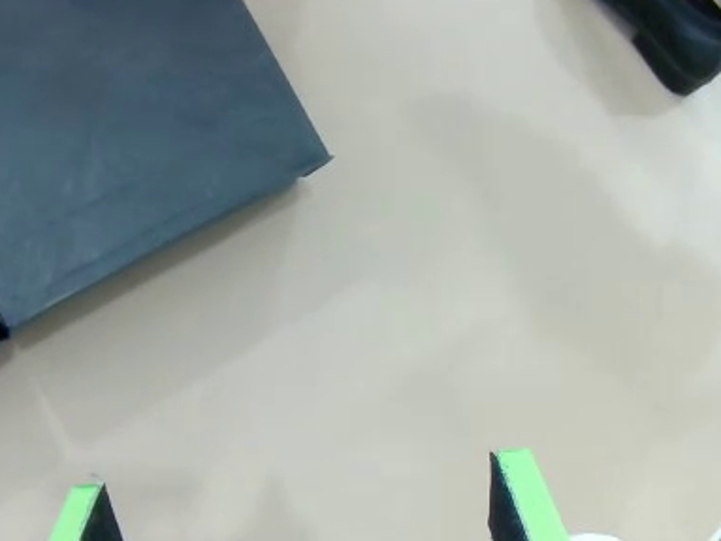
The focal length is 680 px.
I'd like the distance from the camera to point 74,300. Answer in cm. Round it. 40 cm.
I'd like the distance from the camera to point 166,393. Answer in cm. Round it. 40 cm.
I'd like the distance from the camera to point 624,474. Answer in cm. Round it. 46 cm.
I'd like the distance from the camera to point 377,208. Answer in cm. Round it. 48 cm.
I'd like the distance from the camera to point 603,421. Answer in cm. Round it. 47 cm.
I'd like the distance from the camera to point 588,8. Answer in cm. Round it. 62 cm.
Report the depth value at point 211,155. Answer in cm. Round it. 38 cm.
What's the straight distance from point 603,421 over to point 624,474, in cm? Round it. 4 cm.
